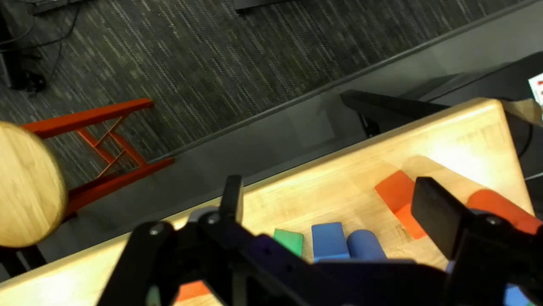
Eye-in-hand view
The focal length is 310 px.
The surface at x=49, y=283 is 0.000 m above the table.
